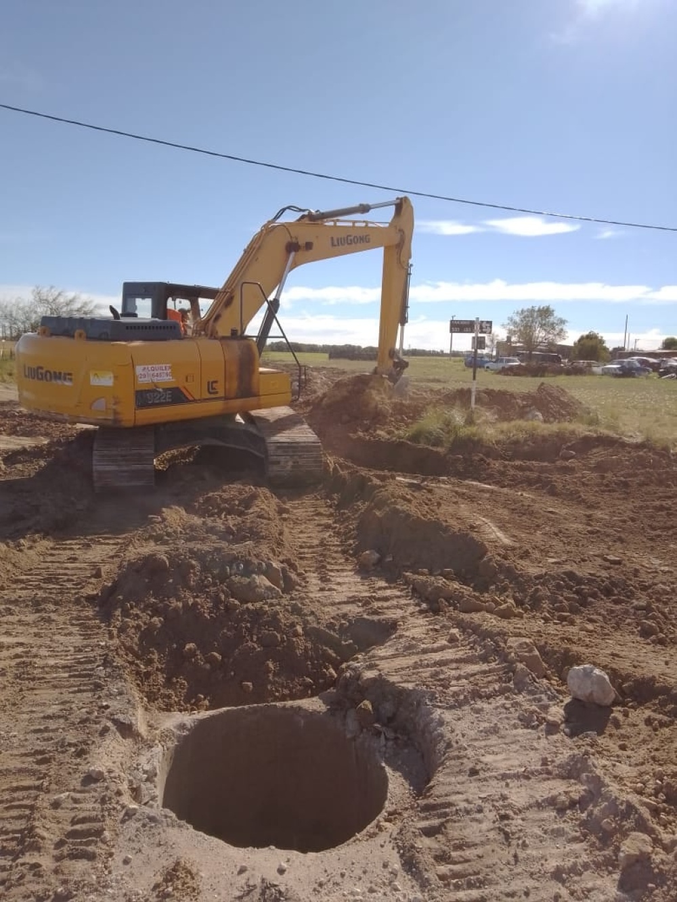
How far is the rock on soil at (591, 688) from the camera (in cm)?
450.8
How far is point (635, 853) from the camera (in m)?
3.314
